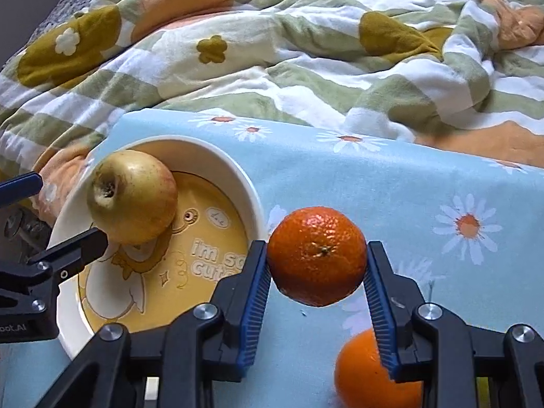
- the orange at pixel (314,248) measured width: 3.3 centimeters
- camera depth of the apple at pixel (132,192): 18.6 centimeters
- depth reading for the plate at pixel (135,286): 20.6 centimeters
